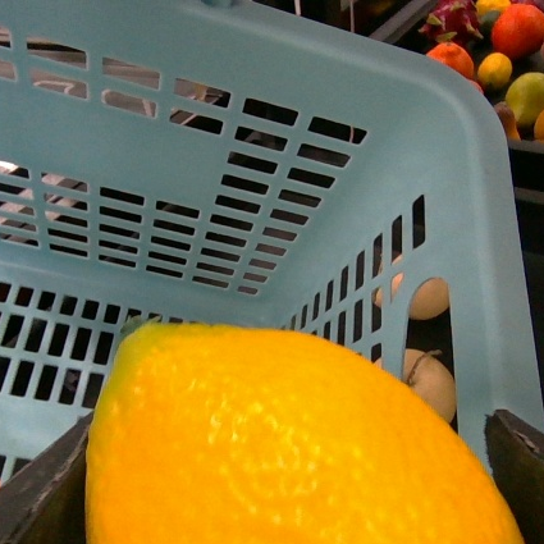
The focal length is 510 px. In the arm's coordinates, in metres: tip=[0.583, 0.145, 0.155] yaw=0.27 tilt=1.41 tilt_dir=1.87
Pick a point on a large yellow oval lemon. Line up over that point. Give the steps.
Large yellow oval lemon: at (291, 461)
Where the gripper would land: (293, 427)
Error right in the image: about 0.001 m
Error up in the image: about -0.024 m
Image right, in the arm's axes = (cos(yaw), sin(yaw)) = (cos(0.27), sin(0.27)) = (0.964, 0.267)
Image up, in the arm's axes = (-sin(yaw), cos(yaw)) = (-0.267, 0.964)
Move = error right * image right + error up * image up = 0.001 * (0.964, 0.267) + (-0.024) * (-0.267, 0.964) = (0.007, -0.023) m
Target = tip + move = (0.583, 0.145) + (0.007, -0.023) = (0.590, 0.122) m
Length of the move = sqrt(0.007^2 + (-0.023)^2) = 0.024 m
Already lined up (within 0.02 m)? 0.024 >= 0.02, so no
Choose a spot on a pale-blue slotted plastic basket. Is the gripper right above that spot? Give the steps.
Pale-blue slotted plastic basket: at (460, 140)
Where the gripper would land: (293, 427)
Error right in the image: about 0.071 m
Error up in the image: about 0.128 m
Image right, in the arm's axes = (cos(yaw), sin(yaw)) = (cos(0.27), sin(0.27)) = (0.964, 0.267)
Image up, in the arm's axes = (-sin(yaw), cos(yaw)) = (-0.267, 0.964)
Move = error right * image right + error up * image up = 0.071 * (0.964, 0.267) + 0.128 * (-0.267, 0.964) = (0.034, 0.142) m
Target = tip + move = (0.583, 0.145) + (0.034, 0.142) = (0.617, 0.287) m
Length of the move = sqrt(0.034^2 + 0.142^2) = 0.146 m
Lined up (within 0.02 m)? 0.146 >= 0.02, so no
